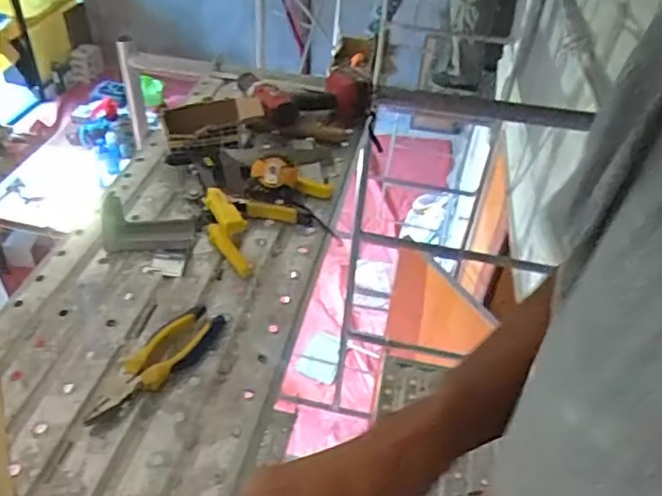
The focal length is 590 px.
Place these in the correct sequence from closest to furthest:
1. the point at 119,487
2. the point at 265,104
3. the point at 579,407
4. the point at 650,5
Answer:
the point at 579,407
the point at 119,487
the point at 265,104
the point at 650,5

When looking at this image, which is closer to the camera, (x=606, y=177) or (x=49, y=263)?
(x=606, y=177)

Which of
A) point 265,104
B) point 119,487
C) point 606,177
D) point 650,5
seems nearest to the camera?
point 606,177

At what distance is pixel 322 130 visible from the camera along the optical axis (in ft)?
3.60

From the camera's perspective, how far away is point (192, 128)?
3.227 ft

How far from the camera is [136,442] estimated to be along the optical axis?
0.63 metres

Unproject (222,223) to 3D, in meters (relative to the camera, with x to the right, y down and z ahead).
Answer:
(-0.154, -0.035, 0.825)

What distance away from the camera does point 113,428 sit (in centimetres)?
62.8

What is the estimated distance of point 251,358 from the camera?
28.08 inches

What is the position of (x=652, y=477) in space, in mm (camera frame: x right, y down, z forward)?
(116, 83, 223)

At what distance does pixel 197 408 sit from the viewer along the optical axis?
659 millimetres

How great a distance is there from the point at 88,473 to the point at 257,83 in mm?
758

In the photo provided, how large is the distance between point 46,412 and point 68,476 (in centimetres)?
8.5

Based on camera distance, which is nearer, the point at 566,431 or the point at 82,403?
the point at 566,431

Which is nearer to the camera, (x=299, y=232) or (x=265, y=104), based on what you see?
(x=299, y=232)

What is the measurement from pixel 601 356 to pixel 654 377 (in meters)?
0.03

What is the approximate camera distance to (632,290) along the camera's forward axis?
26.1 centimetres

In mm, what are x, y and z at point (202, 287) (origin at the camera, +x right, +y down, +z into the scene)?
(-176, 53, 790)

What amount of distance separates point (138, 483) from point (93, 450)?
6.4cm

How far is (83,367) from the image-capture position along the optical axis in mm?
683

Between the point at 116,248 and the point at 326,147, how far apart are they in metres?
0.43

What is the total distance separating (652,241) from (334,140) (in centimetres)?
87.2

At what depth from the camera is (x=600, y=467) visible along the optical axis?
0.799ft
